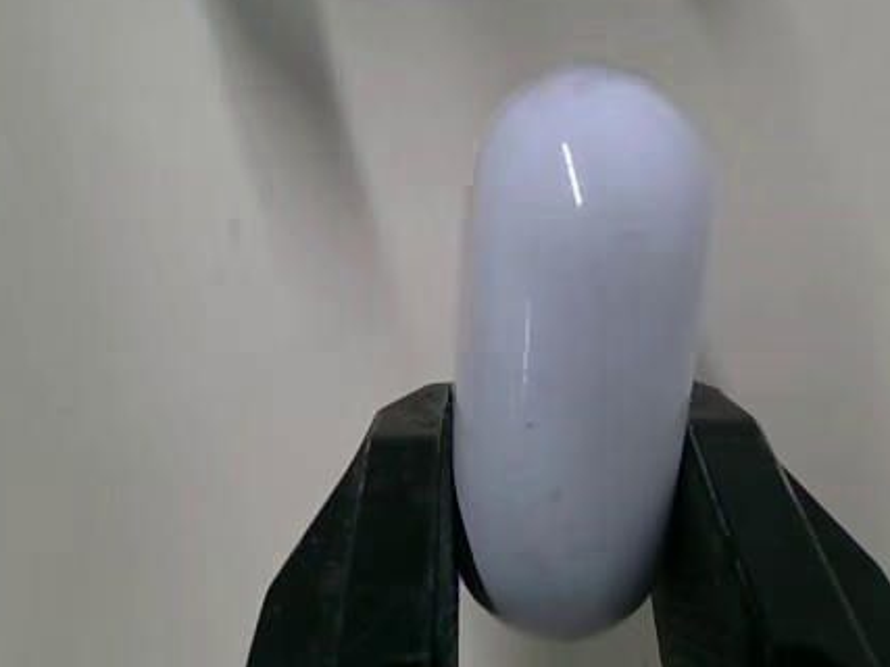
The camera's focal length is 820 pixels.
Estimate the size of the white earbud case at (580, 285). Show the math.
Real size ≈ 5.0 cm
Edge pixels: (544, 635), (604, 67)
Size in pixels = √((604 − 544)² + (635 − 67)²) = 571 px
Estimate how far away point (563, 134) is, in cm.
6.6
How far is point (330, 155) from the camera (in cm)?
14.8
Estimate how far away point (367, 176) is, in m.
0.147
